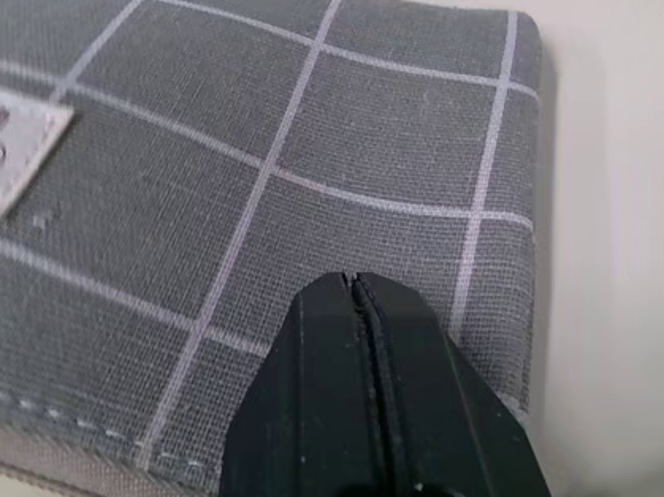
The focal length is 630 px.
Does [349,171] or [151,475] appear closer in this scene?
[151,475]

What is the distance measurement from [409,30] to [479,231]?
5.8cm

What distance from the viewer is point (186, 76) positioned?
0.394 ft

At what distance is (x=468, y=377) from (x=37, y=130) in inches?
3.16

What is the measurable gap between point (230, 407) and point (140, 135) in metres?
0.052

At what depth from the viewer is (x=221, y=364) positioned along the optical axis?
0.089 metres

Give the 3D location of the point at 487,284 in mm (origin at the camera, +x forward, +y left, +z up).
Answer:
(105, -25, -6)

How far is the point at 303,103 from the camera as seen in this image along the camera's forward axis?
0.407 ft

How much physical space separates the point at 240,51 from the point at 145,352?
7.0 cm

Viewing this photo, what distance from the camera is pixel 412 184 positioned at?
11.6 centimetres

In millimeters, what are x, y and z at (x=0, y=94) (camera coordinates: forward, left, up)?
(105, 58, 27)

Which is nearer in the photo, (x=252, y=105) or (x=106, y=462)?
(x=106, y=462)

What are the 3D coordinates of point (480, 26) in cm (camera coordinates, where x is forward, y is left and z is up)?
(14.8, -3.5, 5.2)

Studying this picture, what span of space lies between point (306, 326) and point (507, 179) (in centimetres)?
5.9

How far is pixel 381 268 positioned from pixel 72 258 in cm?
4.9

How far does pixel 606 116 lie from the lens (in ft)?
0.464

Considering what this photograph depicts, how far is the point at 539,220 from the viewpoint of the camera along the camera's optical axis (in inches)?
5.07

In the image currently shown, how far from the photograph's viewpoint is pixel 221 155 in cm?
11.1

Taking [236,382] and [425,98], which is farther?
[425,98]

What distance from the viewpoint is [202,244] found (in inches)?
3.94

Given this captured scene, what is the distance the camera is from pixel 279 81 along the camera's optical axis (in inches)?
4.97
